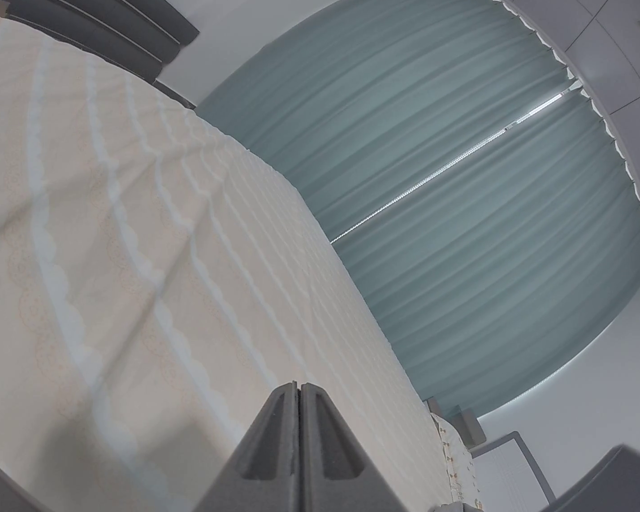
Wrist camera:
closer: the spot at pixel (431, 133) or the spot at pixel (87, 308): spot at pixel (87, 308)
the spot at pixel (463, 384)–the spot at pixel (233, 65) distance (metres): 2.95
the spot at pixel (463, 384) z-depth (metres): 1.37
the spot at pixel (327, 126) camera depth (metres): 1.43
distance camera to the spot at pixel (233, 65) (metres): 1.48
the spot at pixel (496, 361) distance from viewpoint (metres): 1.30
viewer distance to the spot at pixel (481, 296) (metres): 1.31
